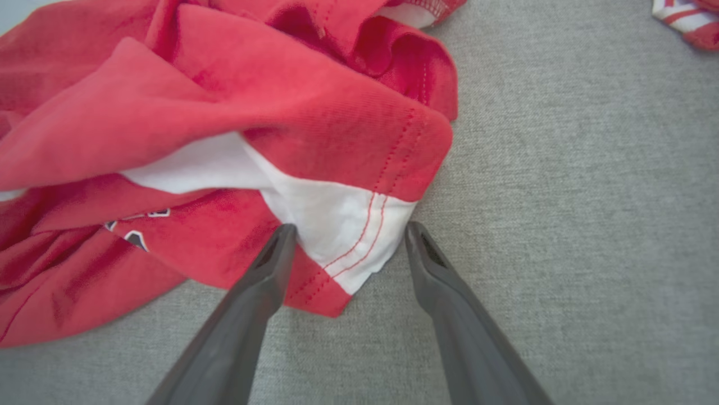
> So how far away from us is the surface at (220, 78) in this picture, in m?
0.101 m
> Compare the depth of the surface at (111, 31) and the surface at (217, 275); which is closer to the camera?
the surface at (217, 275)
> Tell me the distance between the surface at (111, 31) and the surface at (394, 45). Measure in m.
0.167 m
> Are the camera and the surface at (394, 45) less than 0.07 m apart? Answer yes or no.
no
> the depth at the surface at (126, 198), in m?
0.107 m
> Tell me the distance from the camera to the surface at (520, 284). Measure in m.
0.094 m
